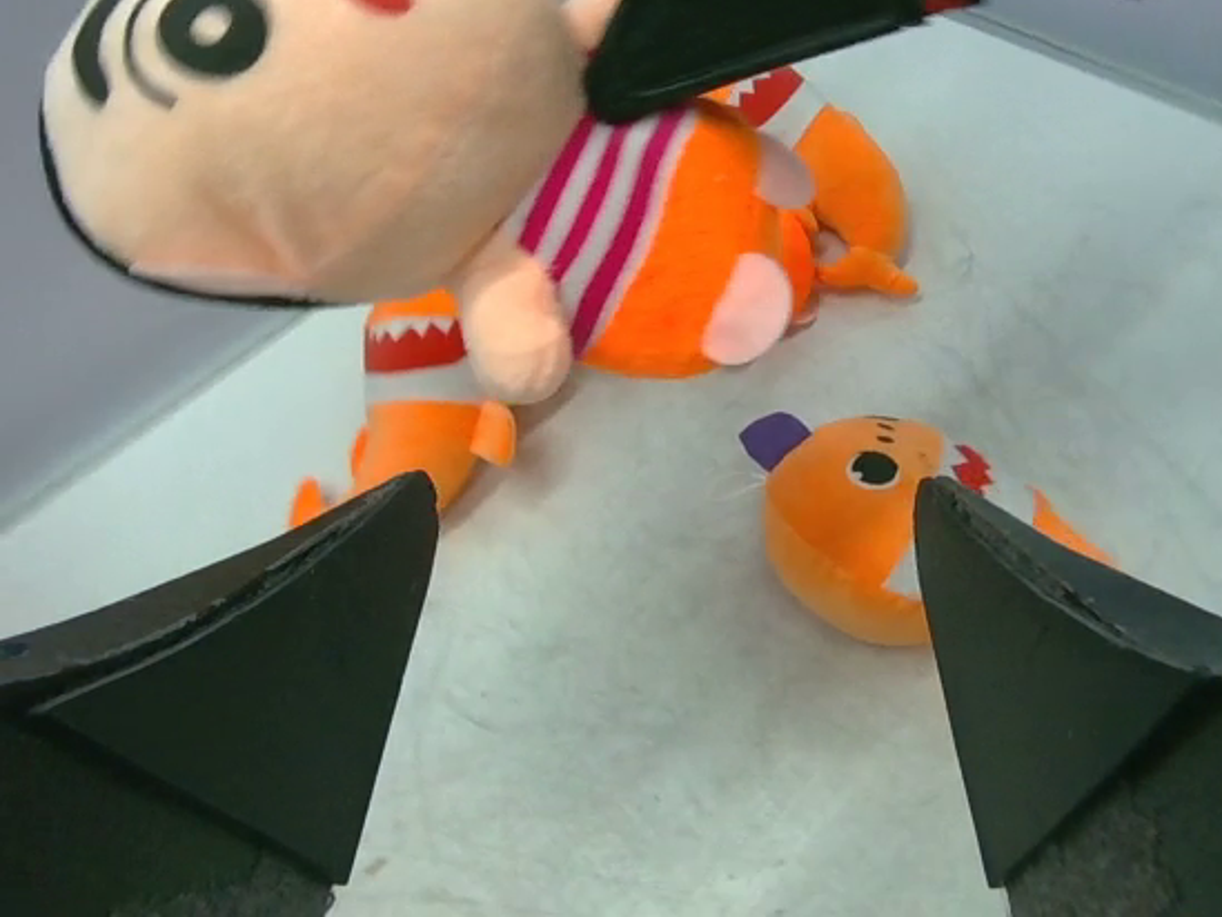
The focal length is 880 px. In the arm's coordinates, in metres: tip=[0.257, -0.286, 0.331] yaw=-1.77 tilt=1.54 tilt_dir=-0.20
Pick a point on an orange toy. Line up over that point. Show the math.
Orange toy: pixel (432, 426)
Going straight down, the gripper lands at: (792, 846)
Gap right in the image ≈ -0.187 m
Gap up in the image ≈ 0.202 m
Image right, in the arm's axes = (cos(yaw), sin(yaw)) = (cos(-1.77), sin(-1.77)) = (-0.198, -0.980)
Image up, in the arm's axes = (-sin(yaw), cos(yaw)) = (0.980, -0.198)
Move = gap right × image right + gap up × image up = -0.187 × (-0.198, -0.980) + 0.202 × (0.980, -0.198) = (0.235, 0.143) m
Target = tip + move = (0.257, -0.286) + (0.235, 0.143) = (0.492, -0.143) m
Distance to move = √(0.235² + 0.143²) = 0.275 m
Already lined up (within 0.02 m)? 0.275 ≥ 0.02, so no
